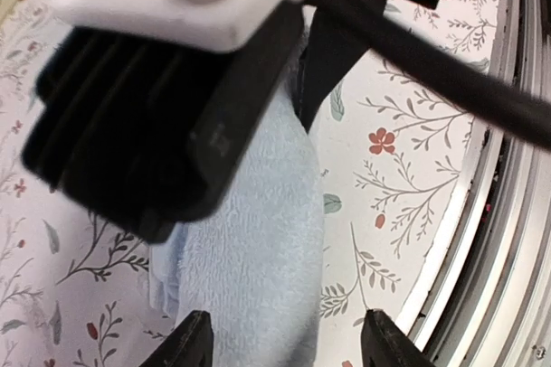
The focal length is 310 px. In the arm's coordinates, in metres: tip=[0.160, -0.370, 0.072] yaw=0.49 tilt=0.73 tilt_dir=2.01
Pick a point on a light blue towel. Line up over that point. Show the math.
Light blue towel: at (244, 265)
Spot straight below the gripper: (286, 320)
Offset right in the picture ≈ -0.015 m
Offset up in the picture ≈ 0.021 m
Picture right, in the arm's axes = (cos(yaw), sin(yaw)) = (cos(0.49), sin(0.49)) = (0.882, 0.471)
Picture up, in the arm's axes = (-sin(yaw), cos(yaw)) = (-0.471, 0.882)
Move = offset right × picture right + offset up × picture up = -0.015 × (0.882, 0.471) + 0.021 × (-0.471, 0.882) = (-0.023, 0.011) m
Target = tip + move = (0.160, -0.370) + (-0.023, 0.011) = (0.137, -0.359) m
Distance to move = √((-0.023)² + 0.011²) = 0.025 m
Lined up to begin with (within 0.02 m)? 0.025 ≥ 0.02, so no
